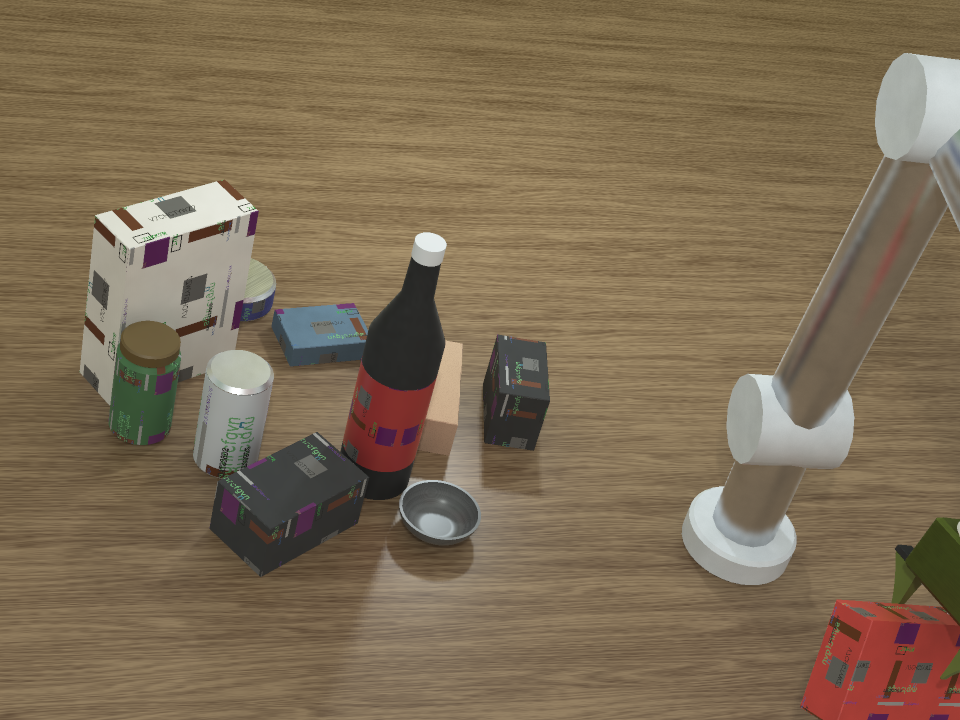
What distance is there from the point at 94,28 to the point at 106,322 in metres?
0.745

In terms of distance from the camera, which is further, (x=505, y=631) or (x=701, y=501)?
(x=701, y=501)

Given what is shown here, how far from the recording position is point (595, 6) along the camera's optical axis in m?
2.725

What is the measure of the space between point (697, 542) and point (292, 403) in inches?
17.79

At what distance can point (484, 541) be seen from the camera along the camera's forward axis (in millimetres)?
1766

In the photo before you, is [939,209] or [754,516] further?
[754,516]

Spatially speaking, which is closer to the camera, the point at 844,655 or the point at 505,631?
the point at 844,655

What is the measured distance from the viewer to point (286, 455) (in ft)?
5.581

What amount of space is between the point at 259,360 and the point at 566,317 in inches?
19.43

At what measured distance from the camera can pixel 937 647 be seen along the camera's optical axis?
4.770 feet

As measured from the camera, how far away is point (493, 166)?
7.568 feet

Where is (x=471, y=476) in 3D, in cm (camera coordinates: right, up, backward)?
(-0.9, -12.3, -183.5)

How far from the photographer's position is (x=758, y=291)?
2.218m

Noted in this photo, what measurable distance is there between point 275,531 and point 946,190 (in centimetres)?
67.7

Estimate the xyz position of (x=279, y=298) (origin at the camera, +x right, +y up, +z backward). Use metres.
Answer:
(-0.229, 0.070, -1.994)

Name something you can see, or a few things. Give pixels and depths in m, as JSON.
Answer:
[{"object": "bottle", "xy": [397, 377], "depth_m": 1.674}]

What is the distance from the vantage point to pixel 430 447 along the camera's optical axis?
1.845m

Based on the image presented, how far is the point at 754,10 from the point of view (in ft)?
9.313
